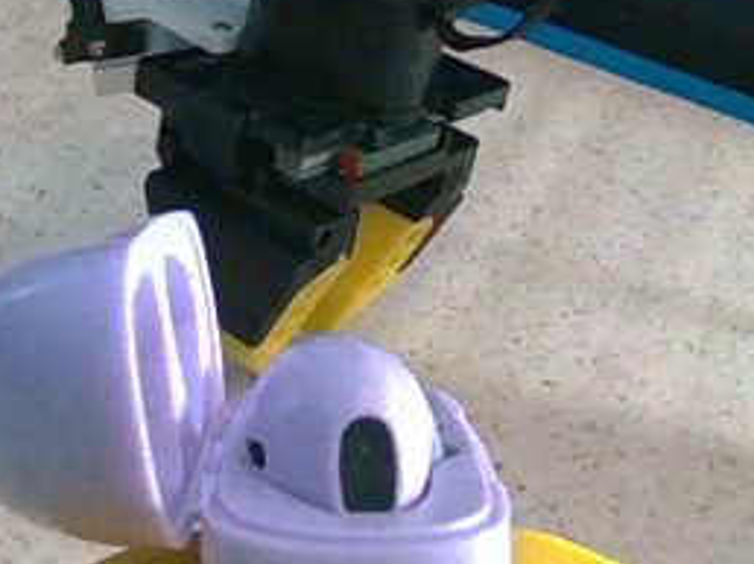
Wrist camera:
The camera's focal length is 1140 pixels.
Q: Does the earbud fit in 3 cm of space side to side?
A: yes
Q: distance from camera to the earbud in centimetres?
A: 7.0 cm
